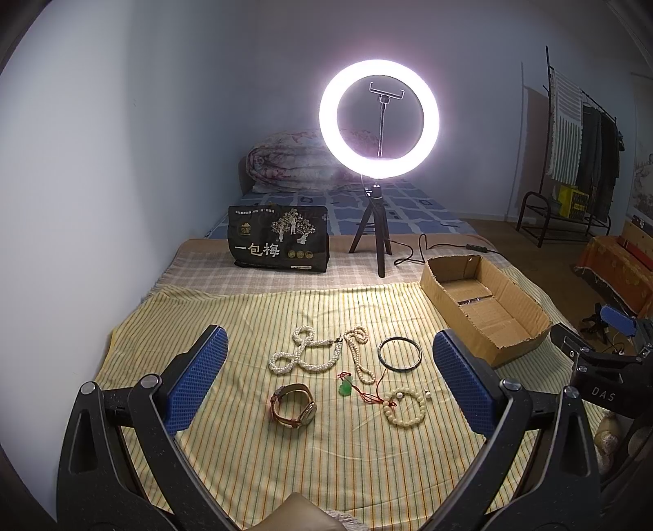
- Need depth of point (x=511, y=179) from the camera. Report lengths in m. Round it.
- 1.74 metres
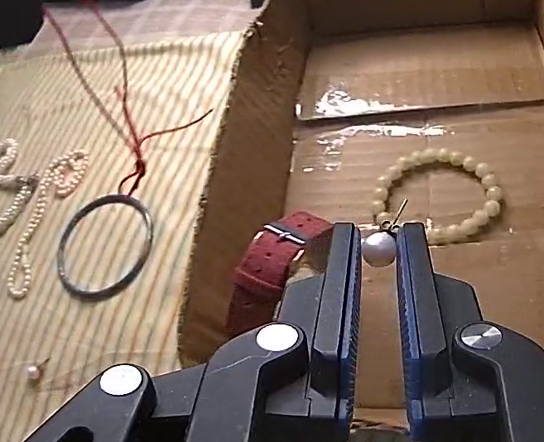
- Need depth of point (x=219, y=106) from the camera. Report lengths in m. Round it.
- 0.33 metres
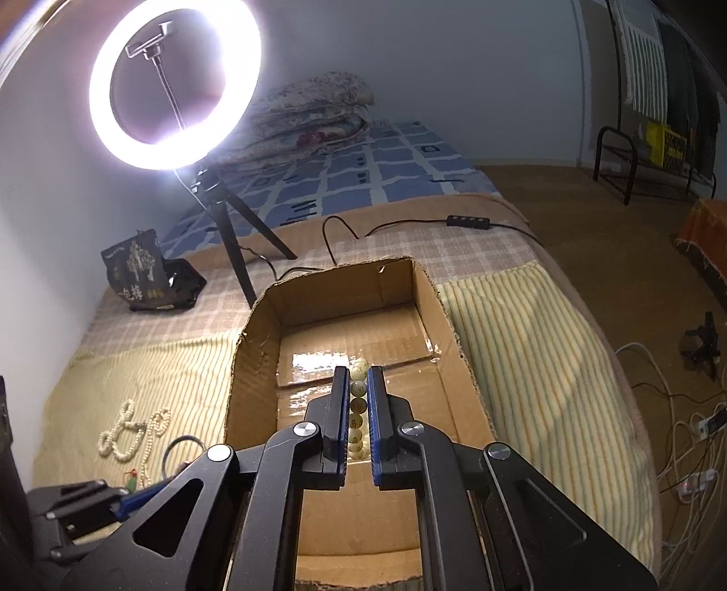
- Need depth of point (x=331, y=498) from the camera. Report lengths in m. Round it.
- 0.18 metres
